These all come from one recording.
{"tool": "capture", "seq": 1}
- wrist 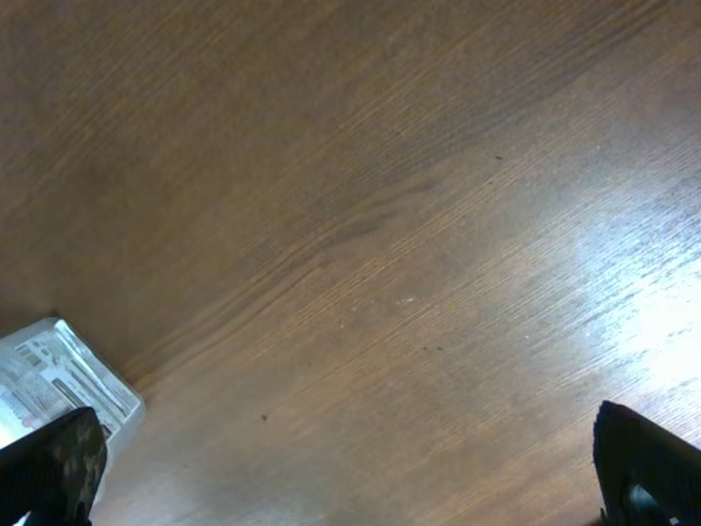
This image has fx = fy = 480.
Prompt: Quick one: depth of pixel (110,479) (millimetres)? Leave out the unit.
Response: 88

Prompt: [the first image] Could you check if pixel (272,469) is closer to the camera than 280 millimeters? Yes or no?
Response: No.

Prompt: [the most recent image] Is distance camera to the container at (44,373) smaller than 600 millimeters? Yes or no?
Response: Yes.

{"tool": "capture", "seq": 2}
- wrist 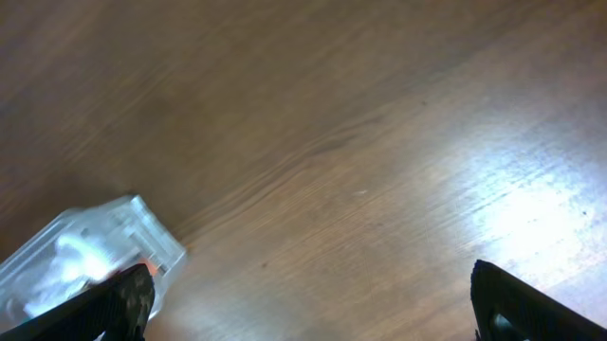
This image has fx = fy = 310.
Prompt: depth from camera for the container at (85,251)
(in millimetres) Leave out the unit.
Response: 289

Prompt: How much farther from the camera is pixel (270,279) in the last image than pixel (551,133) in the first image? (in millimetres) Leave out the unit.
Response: 67

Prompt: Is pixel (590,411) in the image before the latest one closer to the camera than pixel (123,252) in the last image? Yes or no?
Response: No.

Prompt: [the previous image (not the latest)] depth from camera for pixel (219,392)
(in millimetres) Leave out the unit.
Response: 383

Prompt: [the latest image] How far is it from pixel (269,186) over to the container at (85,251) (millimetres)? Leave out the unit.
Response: 193

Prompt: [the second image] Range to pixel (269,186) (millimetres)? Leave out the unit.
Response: 366

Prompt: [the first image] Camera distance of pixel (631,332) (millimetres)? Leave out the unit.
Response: 360

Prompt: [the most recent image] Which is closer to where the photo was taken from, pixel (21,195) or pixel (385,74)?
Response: pixel (385,74)

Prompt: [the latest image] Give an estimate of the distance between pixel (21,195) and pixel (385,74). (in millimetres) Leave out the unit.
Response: 477

